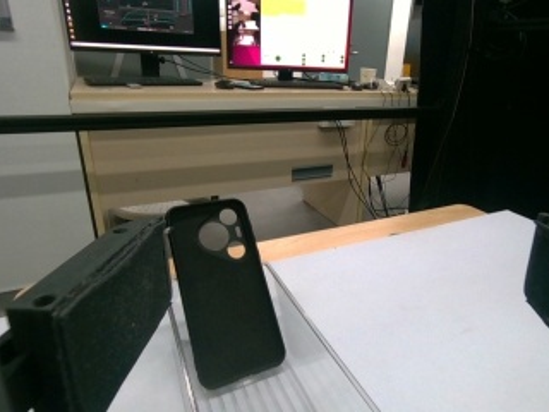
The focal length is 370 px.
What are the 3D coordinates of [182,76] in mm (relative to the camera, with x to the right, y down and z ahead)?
(-488, -699, 2056)

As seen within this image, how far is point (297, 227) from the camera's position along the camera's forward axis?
2060mm

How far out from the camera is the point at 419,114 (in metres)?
1.408

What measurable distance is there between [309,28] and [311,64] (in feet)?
0.538

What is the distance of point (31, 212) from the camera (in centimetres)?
131.7

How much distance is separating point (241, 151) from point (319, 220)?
2.548 feet

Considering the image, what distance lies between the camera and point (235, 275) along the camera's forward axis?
357 mm

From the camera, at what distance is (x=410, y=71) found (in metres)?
2.089

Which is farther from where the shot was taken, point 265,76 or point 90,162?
point 265,76

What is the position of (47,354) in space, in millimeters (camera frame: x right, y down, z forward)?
(-33, 22, 58)

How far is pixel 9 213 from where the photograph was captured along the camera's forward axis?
1.295 meters

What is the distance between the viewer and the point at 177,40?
65.56 inches

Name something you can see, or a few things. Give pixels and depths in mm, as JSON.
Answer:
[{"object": "tray", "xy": [321, 368], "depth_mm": 275}, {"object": "wooden desk", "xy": [227, 146], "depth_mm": 1520}, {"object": "phone case", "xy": [223, 290], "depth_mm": 349}]

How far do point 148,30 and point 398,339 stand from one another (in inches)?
65.13

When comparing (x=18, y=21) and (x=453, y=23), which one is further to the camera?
(x=453, y=23)

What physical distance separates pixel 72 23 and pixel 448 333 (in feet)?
5.622

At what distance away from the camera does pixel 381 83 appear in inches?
75.47

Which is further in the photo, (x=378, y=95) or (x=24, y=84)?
(x=378, y=95)
